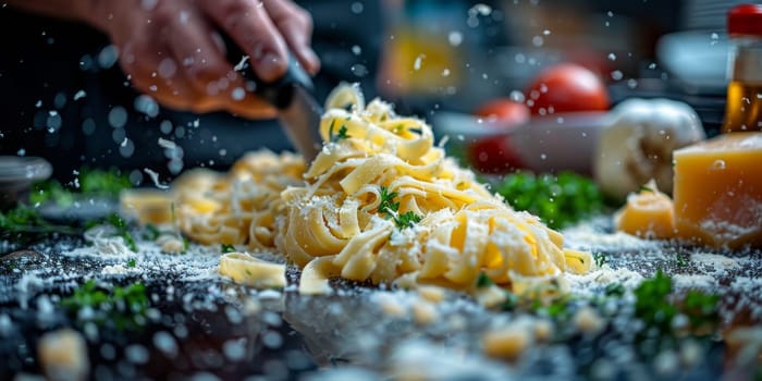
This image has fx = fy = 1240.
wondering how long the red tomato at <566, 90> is Looks like 7.6 cm.
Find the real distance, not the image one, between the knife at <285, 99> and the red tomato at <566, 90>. Around 40.3 cm, point to point.
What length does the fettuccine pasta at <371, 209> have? I'd put the fettuccine pasta at <371, 209> at 24.7 cm.
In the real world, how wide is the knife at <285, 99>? Roughly 3.1 cm.
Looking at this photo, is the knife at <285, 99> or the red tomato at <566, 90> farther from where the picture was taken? Looks like the red tomato.
